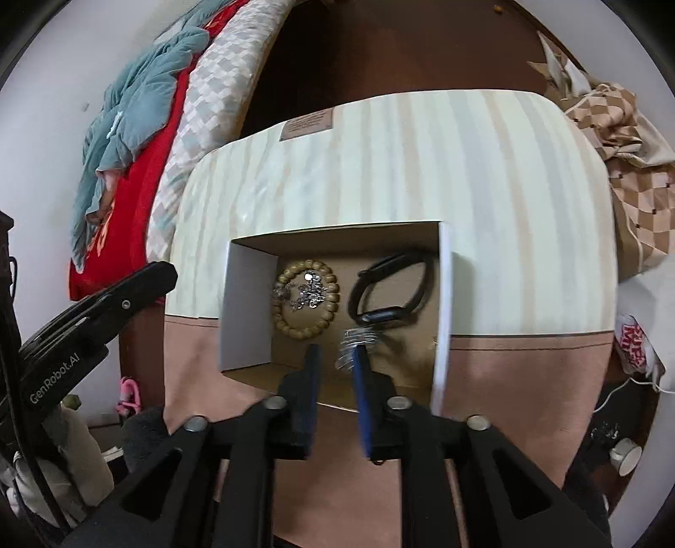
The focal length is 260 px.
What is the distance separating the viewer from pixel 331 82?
2.853 ft

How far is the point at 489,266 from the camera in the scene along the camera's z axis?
0.608 feet

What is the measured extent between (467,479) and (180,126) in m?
0.676

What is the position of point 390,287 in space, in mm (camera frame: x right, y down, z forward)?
(46, 1, 219)

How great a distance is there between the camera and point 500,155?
7.16 inches

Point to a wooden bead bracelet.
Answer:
[333,298]

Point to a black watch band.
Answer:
(390,290)

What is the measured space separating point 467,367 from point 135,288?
0.236m

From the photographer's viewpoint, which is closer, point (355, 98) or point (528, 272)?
point (528, 272)

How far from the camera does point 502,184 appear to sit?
0.597 ft

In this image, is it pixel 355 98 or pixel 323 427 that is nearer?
pixel 323 427

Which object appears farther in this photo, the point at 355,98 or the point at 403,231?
the point at 355,98

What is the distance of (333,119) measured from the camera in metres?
0.267

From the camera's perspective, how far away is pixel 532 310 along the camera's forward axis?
0.165 metres

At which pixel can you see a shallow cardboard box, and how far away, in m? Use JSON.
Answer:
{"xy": [249, 304], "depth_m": 0.239}

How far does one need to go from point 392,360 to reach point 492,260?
119 millimetres

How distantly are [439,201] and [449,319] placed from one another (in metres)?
0.124

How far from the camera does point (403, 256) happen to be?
0.203 metres

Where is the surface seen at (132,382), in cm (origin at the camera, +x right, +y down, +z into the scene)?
(-148.5, 70.3, 137.0)

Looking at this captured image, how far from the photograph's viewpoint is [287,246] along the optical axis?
0.227 m
